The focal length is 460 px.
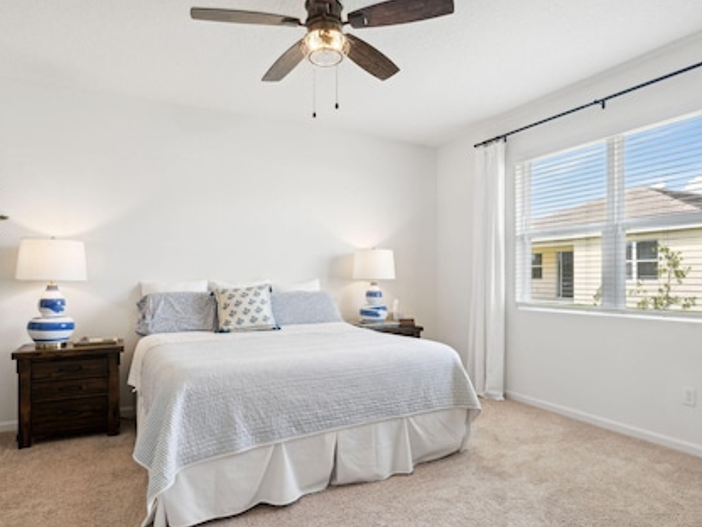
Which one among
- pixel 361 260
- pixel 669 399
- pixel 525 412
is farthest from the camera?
pixel 361 260

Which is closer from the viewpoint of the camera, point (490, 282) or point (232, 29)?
point (232, 29)

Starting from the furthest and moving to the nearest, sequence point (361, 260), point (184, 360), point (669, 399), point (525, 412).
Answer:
point (361, 260) > point (525, 412) > point (669, 399) > point (184, 360)

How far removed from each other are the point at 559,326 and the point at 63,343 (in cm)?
368

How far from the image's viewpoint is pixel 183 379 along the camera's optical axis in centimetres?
206

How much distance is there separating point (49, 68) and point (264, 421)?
112 inches

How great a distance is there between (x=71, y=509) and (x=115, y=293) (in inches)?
72.6

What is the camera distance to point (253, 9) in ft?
8.43

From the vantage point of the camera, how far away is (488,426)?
3.35 m

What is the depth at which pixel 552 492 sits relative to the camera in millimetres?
2317

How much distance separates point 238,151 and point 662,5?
317cm

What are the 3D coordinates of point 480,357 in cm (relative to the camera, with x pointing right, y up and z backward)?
(121, -88, -432)

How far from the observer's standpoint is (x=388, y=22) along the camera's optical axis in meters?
2.06

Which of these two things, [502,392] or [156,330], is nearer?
[156,330]

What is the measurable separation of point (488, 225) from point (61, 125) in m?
3.59

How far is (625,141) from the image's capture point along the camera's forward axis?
3.32 m

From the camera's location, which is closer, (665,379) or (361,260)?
(665,379)

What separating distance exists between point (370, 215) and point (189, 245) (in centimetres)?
181

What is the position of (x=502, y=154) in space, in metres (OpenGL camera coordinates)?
(1.36, 0.97, -4.19)

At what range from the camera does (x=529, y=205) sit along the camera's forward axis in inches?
161

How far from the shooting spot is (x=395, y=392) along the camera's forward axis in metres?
2.55

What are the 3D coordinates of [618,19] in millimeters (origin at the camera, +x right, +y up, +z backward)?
(1500, 1361, -2619)

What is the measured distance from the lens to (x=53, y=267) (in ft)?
10.3
